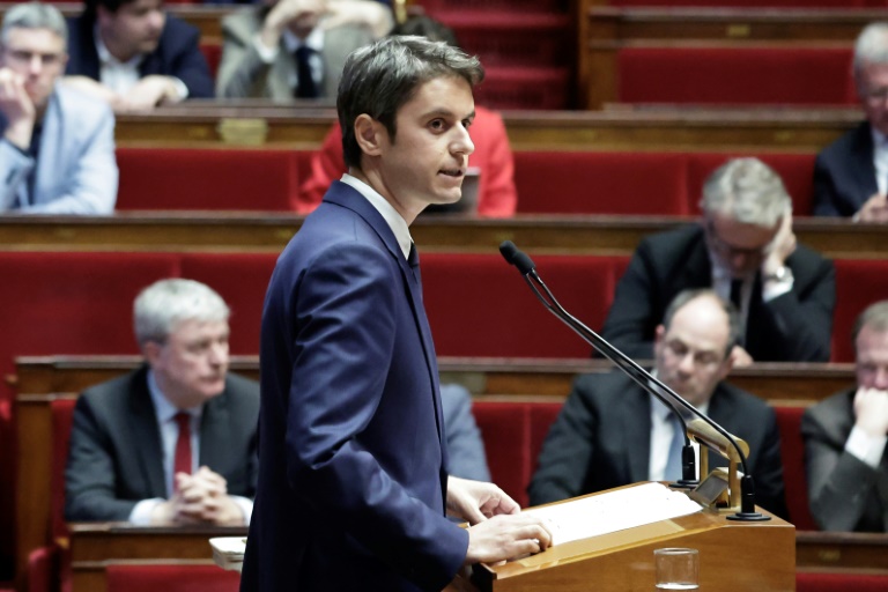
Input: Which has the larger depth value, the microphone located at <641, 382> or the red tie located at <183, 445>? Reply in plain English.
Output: The farther one is the red tie.
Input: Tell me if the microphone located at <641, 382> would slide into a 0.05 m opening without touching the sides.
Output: Yes.
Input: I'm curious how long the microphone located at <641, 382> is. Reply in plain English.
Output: Somewhere around 0.52 m.
